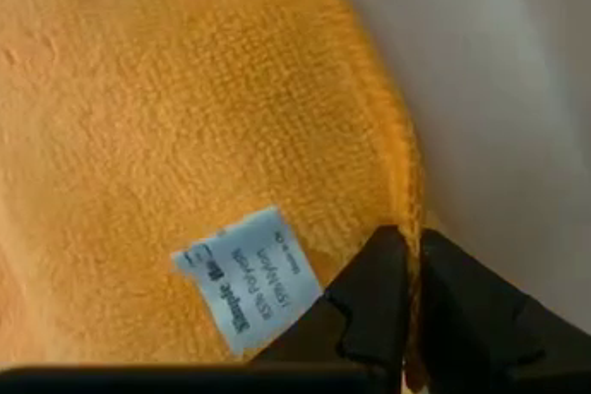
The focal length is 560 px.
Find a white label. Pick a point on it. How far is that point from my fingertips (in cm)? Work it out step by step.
Where the fingertips would meet: pixel (409, 251), depth ~ 11.0 cm
White label: pixel (247, 280), depth ~ 11.8 cm
Forward = object depth - fingertip depth = 11.8 - 11.0 = 0.8 cm
Right of the fingertips ~ -3.4 cm
Down from the fingertips ~ 0.8 cm
Total distance = sqrt(forward**2 + right**2 + down**2) = sqrt(0.8**2 + (-3.4)**2 + 0.8**2) = 3.6 cm
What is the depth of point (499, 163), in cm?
11.6
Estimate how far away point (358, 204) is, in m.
0.117
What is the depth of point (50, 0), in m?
0.138
